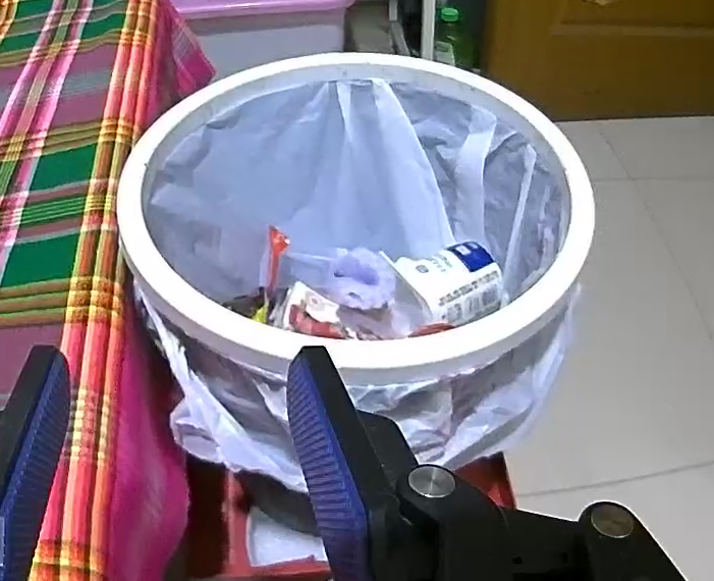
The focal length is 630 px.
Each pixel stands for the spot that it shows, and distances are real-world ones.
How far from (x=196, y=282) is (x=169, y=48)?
266 mm

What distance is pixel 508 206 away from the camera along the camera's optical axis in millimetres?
381

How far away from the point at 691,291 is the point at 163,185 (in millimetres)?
962

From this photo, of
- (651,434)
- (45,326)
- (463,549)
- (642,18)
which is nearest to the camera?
(463,549)

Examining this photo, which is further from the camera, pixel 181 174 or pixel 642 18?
pixel 642 18

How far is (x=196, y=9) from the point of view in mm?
905

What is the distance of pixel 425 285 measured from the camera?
368mm

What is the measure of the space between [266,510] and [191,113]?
297 millimetres

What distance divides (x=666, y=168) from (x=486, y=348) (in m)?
1.173

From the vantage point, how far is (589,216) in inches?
11.45

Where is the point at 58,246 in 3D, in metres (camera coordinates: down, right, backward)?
(-0.020, -0.142, -0.277)

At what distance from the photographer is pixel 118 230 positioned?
11.38 inches

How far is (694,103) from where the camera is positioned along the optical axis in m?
1.301

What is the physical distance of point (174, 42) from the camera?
1.757 ft

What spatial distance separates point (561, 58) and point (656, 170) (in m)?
0.304

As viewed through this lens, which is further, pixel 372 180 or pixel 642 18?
pixel 642 18

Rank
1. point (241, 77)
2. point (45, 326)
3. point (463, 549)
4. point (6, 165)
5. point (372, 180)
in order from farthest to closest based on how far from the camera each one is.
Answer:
point (372, 180), point (241, 77), point (6, 165), point (45, 326), point (463, 549)

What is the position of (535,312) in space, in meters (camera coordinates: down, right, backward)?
(0.010, 0.074, -0.251)

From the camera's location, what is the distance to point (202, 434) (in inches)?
11.51

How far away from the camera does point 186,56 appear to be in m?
0.554

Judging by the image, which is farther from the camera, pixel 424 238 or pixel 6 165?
pixel 424 238

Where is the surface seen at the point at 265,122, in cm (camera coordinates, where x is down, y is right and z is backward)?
(-10.7, -5.7, -39.0)

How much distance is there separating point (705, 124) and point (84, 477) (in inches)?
60.65
